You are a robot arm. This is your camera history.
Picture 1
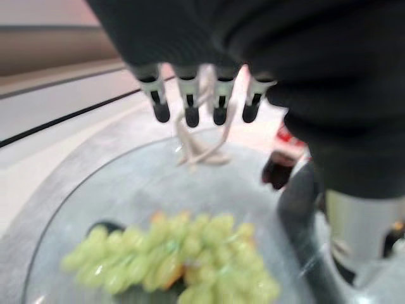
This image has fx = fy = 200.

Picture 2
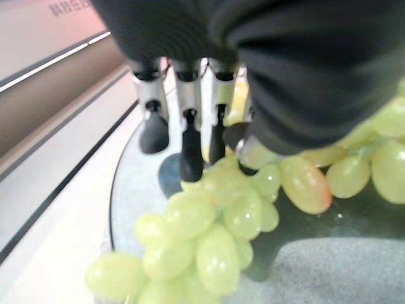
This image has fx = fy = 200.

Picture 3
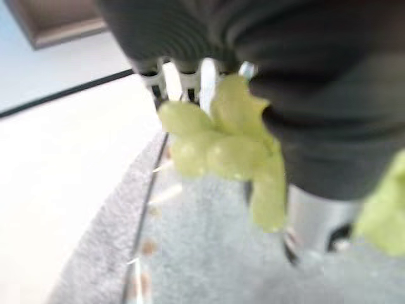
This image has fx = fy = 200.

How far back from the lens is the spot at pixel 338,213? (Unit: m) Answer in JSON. {"answer_m": 0.061}
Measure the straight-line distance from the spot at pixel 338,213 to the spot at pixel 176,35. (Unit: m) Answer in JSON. {"answer_m": 0.084}
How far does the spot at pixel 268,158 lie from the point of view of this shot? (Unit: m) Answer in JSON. {"answer_m": 0.111}
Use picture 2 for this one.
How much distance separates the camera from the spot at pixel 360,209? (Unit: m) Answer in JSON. {"answer_m": 0.136}
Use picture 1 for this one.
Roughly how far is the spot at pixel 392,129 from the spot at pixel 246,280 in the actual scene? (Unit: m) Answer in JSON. {"answer_m": 0.201}
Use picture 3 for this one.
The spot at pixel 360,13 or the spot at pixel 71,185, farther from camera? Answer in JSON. {"answer": "spot at pixel 71,185"}
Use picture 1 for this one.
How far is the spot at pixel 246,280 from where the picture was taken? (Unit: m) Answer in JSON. {"answer_m": 0.209}
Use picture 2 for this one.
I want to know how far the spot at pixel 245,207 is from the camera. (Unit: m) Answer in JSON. {"answer_m": 0.120}
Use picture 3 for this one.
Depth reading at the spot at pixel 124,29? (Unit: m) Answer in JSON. {"answer_m": 0.078}
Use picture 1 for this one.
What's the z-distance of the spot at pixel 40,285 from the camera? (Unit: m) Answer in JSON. {"answer_m": 0.218}
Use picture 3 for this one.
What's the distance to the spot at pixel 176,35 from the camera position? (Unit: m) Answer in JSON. {"answer_m": 0.076}
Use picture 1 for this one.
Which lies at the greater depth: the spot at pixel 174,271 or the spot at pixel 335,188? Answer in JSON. {"answer": "spot at pixel 174,271"}
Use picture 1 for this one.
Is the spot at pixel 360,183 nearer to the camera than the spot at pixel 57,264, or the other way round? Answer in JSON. {"answer": "spot at pixel 360,183"}
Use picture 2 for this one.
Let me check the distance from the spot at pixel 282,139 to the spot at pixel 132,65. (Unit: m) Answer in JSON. {"answer_m": 0.065}
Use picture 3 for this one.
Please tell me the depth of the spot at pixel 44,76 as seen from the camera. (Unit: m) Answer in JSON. {"answer_m": 0.921}
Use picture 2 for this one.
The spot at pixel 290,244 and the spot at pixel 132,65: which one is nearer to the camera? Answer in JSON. {"answer": "spot at pixel 132,65"}
